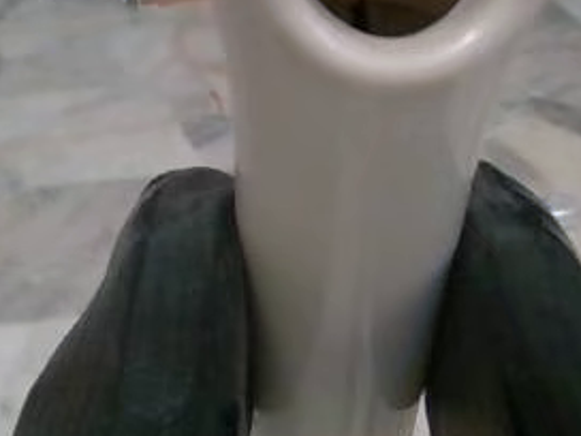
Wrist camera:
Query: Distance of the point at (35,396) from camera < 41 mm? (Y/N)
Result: N
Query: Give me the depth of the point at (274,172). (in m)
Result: From where the picture was taken, the point at (274,172) is about 0.072 m away.
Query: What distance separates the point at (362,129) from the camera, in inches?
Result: The point at (362,129) appears at a camera distance of 2.6 in.
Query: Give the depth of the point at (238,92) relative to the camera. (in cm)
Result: The distance from the camera to the point at (238,92) is 7.1 cm.
